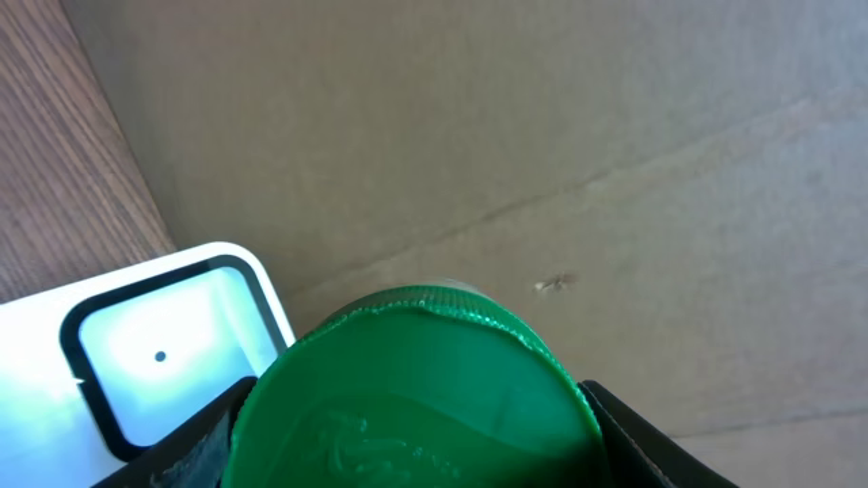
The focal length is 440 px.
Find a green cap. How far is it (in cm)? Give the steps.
Position in the image: (421, 397)
Edge pixels: (255, 387), (575, 387)
Apparent size = 575 − 255 = 320 px
True size ≈ 5.7 cm
Distance from the camera = focal length × true size ÷ apparent size = 440 × 5.7 ÷ 320 = 7.8 cm
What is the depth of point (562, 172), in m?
0.226
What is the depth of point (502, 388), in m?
0.079
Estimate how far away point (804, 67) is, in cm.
18.5
